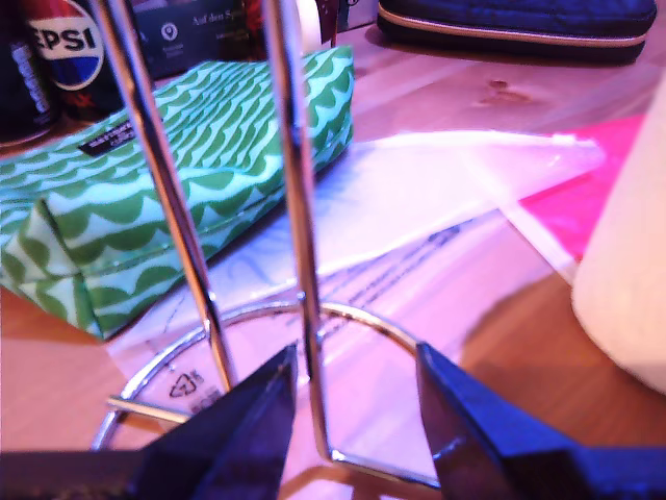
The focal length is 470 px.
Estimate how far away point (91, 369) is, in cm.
19.0
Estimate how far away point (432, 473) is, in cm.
15.9
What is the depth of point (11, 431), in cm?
17.1
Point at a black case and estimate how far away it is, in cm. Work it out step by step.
Pixel: (584, 30)
Edges: (384, 31), (646, 31)
Size in pixels = 646 − 384 = 262 px
Actual size ≈ 21.9 cm
Depth = focal length × actual size / size in pixels = 470 × 21.9 / 262 = 39.3 cm
